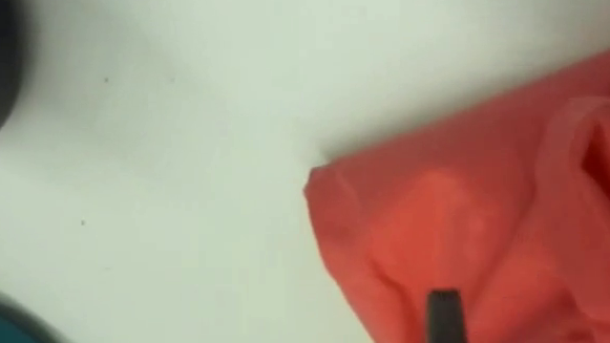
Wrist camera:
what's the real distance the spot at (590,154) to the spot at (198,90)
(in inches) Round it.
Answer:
Just about 6 in.
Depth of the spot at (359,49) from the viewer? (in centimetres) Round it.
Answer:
Estimated at 25 cm.
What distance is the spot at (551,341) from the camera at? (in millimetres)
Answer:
About 193 mm from the camera.
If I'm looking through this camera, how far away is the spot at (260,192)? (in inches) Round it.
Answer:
The depth is 11 in.
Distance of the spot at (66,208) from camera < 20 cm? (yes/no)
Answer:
No.
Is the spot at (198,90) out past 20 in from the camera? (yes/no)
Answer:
No.
